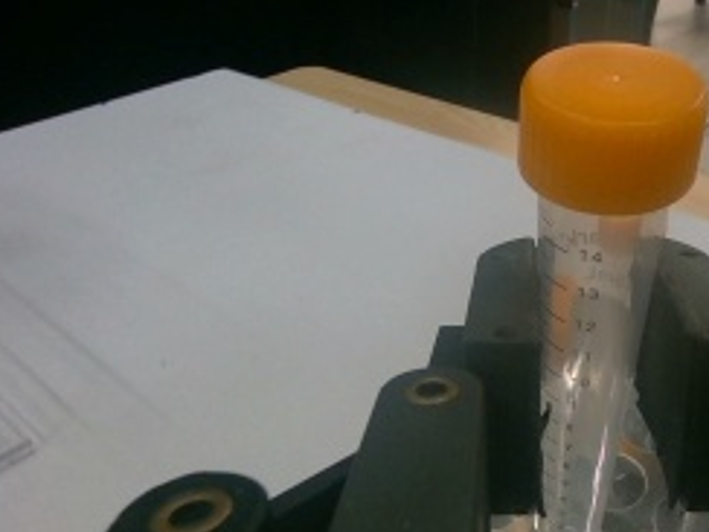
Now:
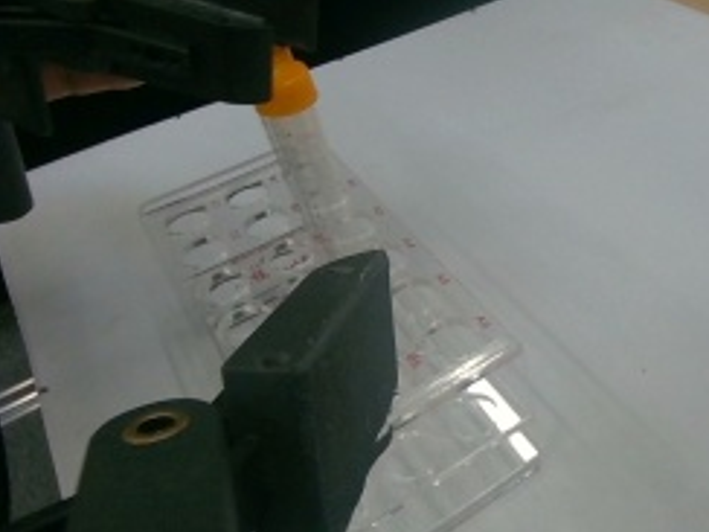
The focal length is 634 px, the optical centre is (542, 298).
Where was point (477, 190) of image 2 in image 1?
[55, 247]
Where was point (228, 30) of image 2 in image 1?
out of view
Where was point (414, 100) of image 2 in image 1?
[14, 180]
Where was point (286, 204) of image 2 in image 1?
out of view
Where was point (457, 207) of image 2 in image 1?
[29, 263]
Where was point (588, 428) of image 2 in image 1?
[95, 413]
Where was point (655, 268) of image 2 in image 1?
[202, 288]
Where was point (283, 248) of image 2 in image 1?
out of view
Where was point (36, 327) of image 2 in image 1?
out of view
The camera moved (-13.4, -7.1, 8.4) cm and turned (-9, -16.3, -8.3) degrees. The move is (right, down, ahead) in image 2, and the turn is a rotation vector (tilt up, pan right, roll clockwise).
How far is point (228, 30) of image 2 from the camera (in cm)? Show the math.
In image 1: out of view, so can't triangulate
Depth: about 16.6 cm
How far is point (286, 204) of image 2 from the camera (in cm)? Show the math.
In image 1: out of view, so can't triangulate
Depth: about 24.7 cm
